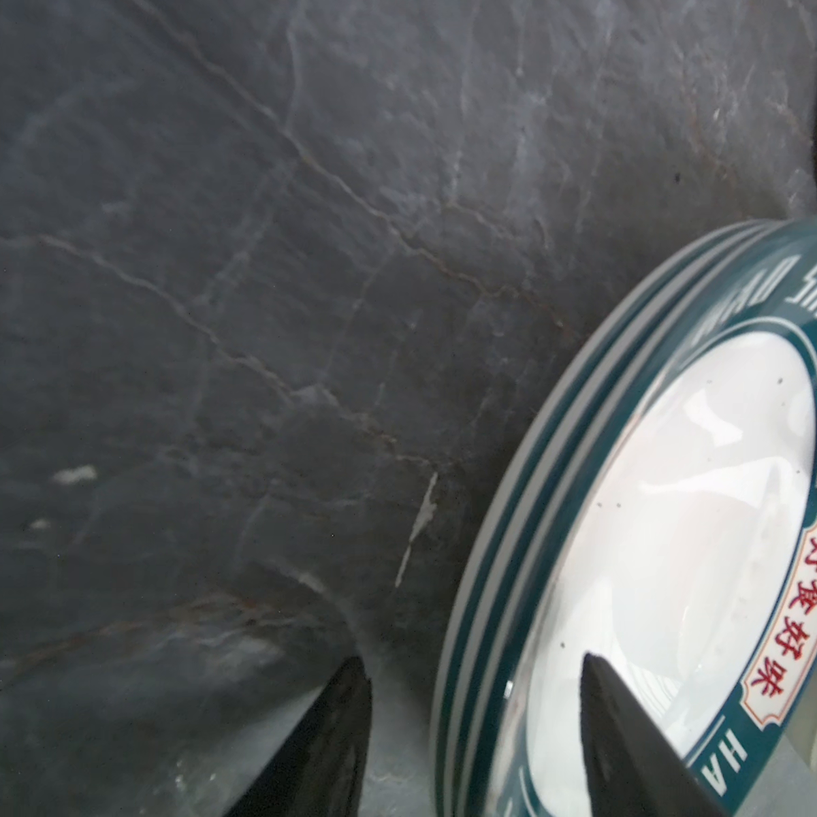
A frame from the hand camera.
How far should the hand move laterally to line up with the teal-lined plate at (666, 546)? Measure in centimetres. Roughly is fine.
right: 6
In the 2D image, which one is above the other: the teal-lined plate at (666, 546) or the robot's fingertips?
the teal-lined plate at (666, 546)
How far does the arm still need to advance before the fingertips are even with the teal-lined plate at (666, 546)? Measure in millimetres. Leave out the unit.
49
